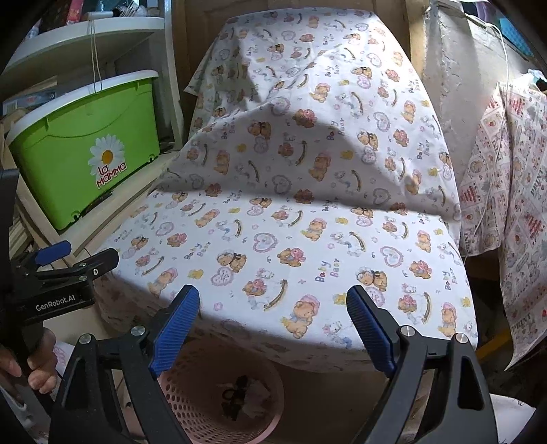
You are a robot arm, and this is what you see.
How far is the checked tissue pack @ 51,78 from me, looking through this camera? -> Checked tissue pack not visible
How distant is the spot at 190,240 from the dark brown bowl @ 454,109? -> Not in the image
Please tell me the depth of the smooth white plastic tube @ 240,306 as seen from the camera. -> Can't see any smooth white plastic tube
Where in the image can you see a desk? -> 308,239
